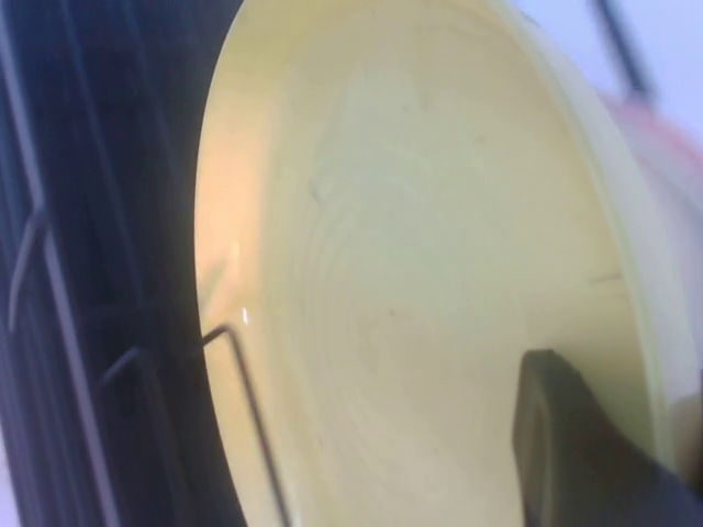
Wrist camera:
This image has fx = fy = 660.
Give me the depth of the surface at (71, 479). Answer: approximately 25.6 cm
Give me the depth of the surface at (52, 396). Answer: approximately 26.1 cm
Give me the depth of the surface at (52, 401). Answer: approximately 26.1 cm
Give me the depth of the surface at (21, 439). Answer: approximately 25.4 cm
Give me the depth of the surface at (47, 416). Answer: approximately 25.9 cm
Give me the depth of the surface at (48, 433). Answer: approximately 25.8 cm
